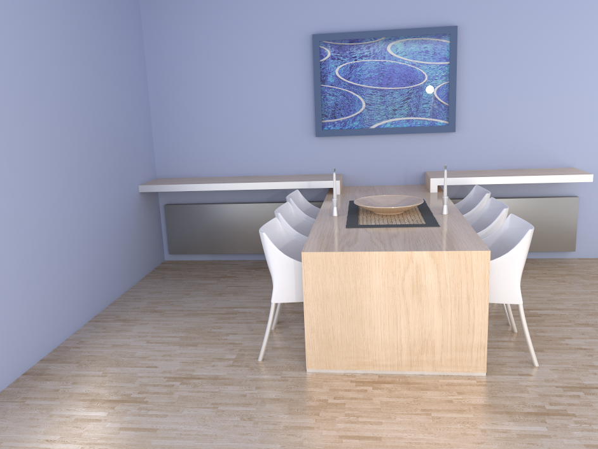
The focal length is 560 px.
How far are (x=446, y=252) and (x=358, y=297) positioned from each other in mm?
532

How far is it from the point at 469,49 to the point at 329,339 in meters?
3.10

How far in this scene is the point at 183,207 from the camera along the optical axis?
5504mm

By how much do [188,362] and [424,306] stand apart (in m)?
1.46

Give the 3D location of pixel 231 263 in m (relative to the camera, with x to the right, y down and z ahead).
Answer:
(-0.66, 0.38, 5.53)

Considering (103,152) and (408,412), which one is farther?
(103,152)

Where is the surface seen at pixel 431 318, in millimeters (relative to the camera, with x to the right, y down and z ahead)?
(723, 513, 3095)

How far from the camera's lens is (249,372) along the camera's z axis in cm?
328

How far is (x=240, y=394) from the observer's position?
3035mm

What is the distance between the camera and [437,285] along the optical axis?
3.05 metres

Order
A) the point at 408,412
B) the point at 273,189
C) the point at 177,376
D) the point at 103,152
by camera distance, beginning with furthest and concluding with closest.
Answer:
the point at 273,189, the point at 103,152, the point at 177,376, the point at 408,412

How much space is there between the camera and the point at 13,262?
3304mm

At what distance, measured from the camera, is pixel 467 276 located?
9.91ft

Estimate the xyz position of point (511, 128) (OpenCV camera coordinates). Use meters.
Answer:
(1.90, -0.86, 5.06)

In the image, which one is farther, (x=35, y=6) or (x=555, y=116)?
(x=555, y=116)

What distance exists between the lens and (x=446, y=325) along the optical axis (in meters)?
3.09

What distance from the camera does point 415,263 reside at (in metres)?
3.04

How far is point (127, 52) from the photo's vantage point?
4922 mm

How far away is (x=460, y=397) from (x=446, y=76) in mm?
3027

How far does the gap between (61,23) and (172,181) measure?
1.76 metres

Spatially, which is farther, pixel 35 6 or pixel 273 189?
pixel 273 189

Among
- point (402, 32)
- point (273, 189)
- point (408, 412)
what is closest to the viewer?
point (408, 412)

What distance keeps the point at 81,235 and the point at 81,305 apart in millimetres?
507
